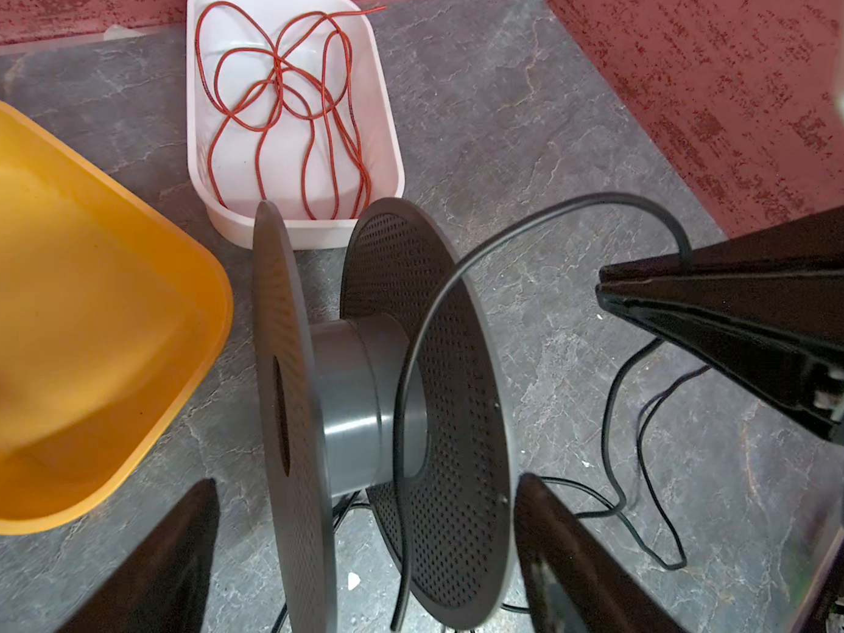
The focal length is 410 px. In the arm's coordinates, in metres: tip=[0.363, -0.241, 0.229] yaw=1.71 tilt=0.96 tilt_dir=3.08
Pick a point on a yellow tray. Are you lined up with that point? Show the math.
Yellow tray: pixel (192, 282)
Spot straight below the gripper: (329, 499)
Error right in the image ≈ -0.071 m
Error up in the image ≈ 0.126 m
Image right, in the arm's axes = (cos(yaw), sin(yaw)) = (cos(1.71), sin(1.71)) = (-0.139, 0.990)
Image up, in the arm's axes = (-sin(yaw), cos(yaw)) = (-0.990, -0.139)
Move = error right × image right + error up × image up = -0.071 × (-0.139, 0.990) + 0.126 × (-0.990, -0.139) = (-0.115, -0.088) m
New position = tip + move = (0.363, -0.241) + (-0.115, -0.088) = (0.248, -0.329) m
Length of the move = √((-0.115)² + (-0.088)²) = 0.145 m
Lined up (within 0.02 m)? 0.145 ≥ 0.02, so no
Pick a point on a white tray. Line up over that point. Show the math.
White tray: pixel (382, 113)
Spot straight below the gripper: (329, 499)
Error right in the image ≈ 0.063 m
Error up in the image ≈ 0.279 m
Image right, in the arm's axes = (cos(yaw), sin(yaw)) = (cos(1.71), sin(1.71)) = (-0.139, 0.990)
Image up, in the arm's axes = (-sin(yaw), cos(yaw)) = (-0.990, -0.139)
Move = error right × image right + error up × image up = 0.063 × (-0.139, 0.990) + 0.279 × (-0.990, -0.139) = (-0.285, 0.024) m
New position = tip + move = (0.363, -0.241) + (-0.285, 0.024) = (0.078, -0.217) m
Length of the move = √((-0.285)² + 0.024²) = 0.286 m
Already lined up (within 0.02 m)? 0.286 ≥ 0.02, so no
